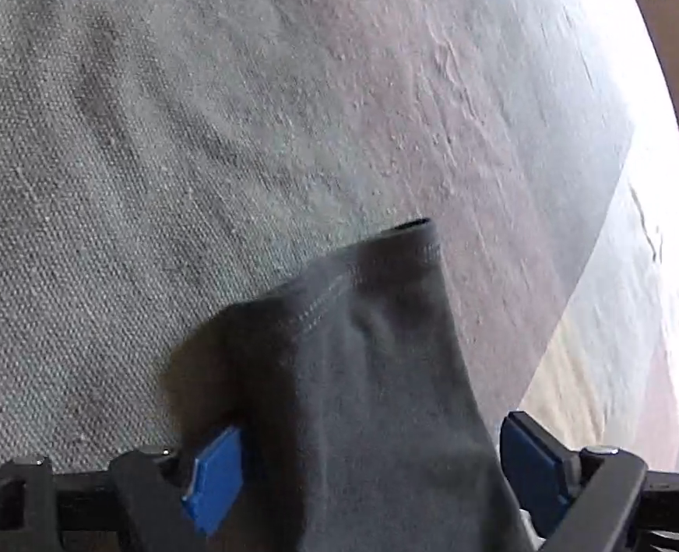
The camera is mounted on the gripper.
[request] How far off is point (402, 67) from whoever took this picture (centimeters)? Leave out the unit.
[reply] 20.7
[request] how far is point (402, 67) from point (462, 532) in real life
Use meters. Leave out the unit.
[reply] 0.167
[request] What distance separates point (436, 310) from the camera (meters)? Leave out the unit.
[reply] 0.187
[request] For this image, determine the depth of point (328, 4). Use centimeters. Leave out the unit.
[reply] 18.0
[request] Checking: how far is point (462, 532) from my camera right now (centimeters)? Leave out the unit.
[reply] 17.9
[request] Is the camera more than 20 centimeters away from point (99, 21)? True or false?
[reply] false
